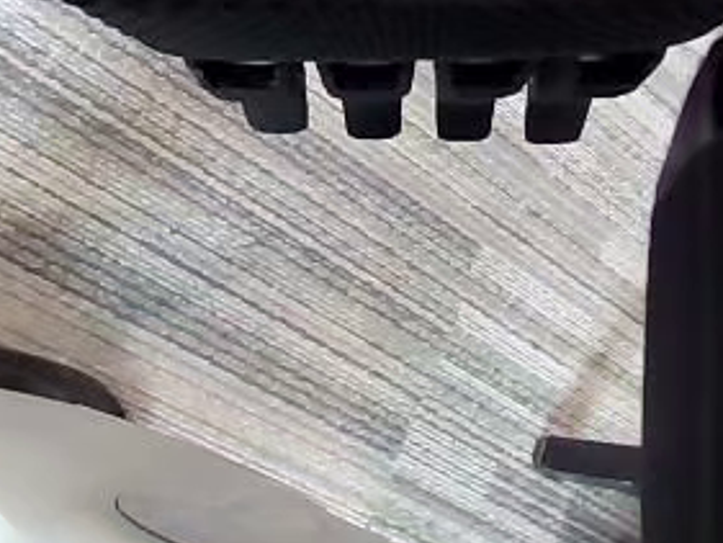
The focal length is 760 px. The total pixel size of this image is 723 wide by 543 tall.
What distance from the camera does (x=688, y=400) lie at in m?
0.050

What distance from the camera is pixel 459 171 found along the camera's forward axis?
0.483 meters

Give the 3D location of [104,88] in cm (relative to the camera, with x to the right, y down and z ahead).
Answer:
(-13.4, -9.5, 40.2)

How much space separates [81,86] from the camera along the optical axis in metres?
0.399

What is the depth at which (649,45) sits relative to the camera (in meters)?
0.069

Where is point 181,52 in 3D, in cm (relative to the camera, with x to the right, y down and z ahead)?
(-2.0, -2.4, 8.3)

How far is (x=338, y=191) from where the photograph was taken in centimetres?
45.2

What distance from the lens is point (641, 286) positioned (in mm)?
542

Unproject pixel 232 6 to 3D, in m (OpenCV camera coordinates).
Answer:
(-0.011, -0.022, 0.062)

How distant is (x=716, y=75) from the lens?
54 millimetres

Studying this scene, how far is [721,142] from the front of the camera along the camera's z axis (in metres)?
0.052

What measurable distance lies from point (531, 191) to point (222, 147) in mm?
207

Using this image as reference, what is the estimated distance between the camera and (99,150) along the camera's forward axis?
0.402 meters
